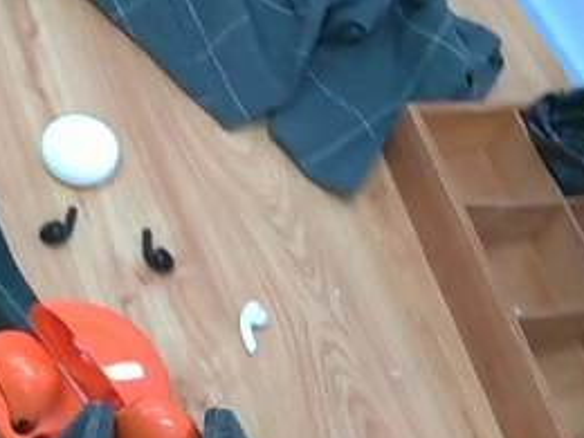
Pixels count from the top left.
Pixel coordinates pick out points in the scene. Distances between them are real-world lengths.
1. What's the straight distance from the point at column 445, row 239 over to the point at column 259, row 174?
5.2 in.
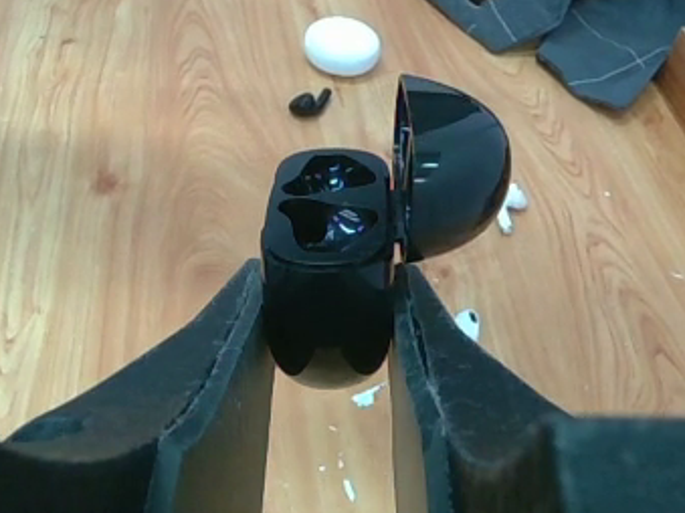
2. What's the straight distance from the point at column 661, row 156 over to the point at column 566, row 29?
5.0 in.
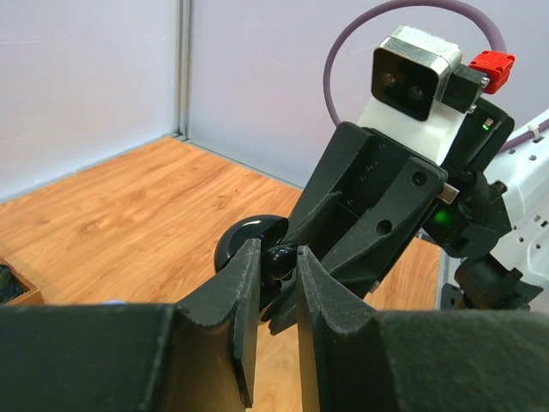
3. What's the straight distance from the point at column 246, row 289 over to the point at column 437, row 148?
6.3 in.
